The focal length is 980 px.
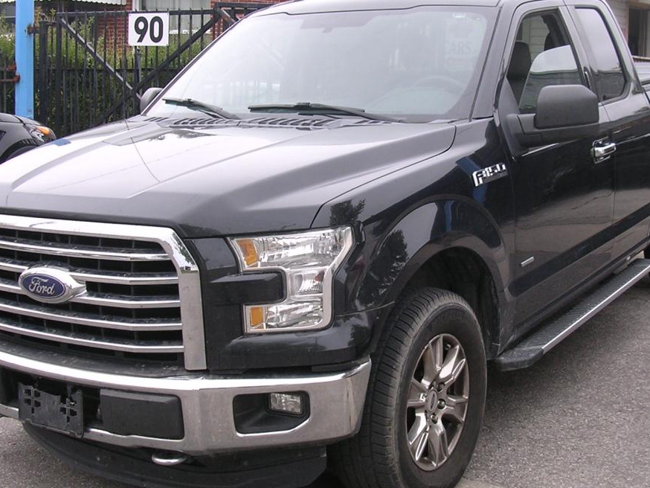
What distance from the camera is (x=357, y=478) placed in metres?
3.51

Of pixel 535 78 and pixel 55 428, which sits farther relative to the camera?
pixel 535 78

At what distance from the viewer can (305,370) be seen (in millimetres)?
3222

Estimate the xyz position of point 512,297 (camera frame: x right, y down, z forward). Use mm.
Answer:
(802, 228, 4198)

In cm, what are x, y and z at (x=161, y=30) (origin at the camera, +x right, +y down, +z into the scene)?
(-188, -246, 1131)

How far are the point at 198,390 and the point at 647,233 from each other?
375cm

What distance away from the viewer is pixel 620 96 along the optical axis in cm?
555

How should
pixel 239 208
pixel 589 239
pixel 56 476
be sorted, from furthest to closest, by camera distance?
pixel 589 239
pixel 56 476
pixel 239 208

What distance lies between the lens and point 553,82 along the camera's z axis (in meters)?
4.82

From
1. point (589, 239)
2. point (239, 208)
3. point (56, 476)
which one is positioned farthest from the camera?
point (589, 239)

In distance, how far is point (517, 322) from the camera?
4352 mm

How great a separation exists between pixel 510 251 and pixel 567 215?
26.2 inches

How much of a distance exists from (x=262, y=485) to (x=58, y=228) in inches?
43.8

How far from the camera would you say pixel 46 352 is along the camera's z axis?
356cm

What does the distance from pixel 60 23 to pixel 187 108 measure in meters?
8.94

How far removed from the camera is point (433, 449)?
3.70 m

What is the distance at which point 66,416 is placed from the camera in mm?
3413

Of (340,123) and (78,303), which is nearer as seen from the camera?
(78,303)

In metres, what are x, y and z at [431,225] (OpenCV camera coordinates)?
(0.39, -0.07, 3.58)

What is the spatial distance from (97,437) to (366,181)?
1.26m

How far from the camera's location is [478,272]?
404cm

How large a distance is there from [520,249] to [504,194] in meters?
0.29
